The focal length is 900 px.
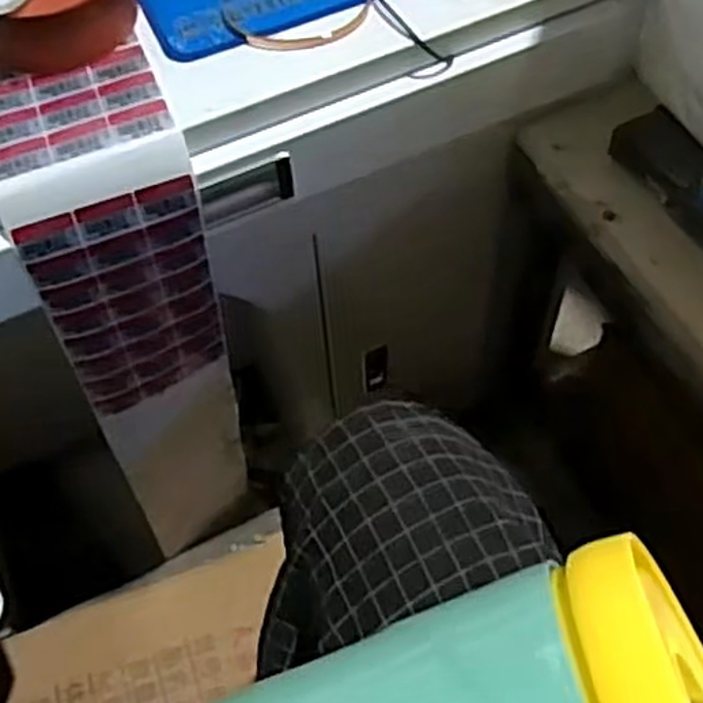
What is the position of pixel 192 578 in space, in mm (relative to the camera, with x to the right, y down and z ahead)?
(-159, 225, 925)

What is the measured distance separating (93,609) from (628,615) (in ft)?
2.52

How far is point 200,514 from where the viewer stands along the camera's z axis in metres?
0.94

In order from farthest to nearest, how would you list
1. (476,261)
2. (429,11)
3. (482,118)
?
(476,261) → (482,118) → (429,11)

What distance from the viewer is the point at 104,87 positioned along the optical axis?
52.1 centimetres

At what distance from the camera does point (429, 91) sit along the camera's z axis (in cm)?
56.4

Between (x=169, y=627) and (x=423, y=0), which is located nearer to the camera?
(x=423, y=0)

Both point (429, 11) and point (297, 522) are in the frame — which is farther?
point (429, 11)

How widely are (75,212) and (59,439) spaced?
0.64 meters

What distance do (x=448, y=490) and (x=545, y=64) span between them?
1.014 feet

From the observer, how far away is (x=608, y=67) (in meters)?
0.63

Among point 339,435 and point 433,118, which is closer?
point 339,435

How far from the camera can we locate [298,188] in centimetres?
56.5

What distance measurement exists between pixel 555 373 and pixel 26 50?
2.307ft

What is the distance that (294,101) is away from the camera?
20.97 inches

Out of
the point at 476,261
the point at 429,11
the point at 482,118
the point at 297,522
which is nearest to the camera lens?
the point at 297,522

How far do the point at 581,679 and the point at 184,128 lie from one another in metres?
0.38

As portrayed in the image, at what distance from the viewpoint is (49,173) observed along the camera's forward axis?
49.1 centimetres

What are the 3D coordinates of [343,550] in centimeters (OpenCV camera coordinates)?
(-0.4, 9.7, 45.8)

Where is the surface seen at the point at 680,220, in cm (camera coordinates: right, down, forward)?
(22.0, -8.7, 59.5)

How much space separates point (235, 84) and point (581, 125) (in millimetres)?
260

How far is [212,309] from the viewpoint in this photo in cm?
62.9

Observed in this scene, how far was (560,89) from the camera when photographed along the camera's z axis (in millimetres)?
619
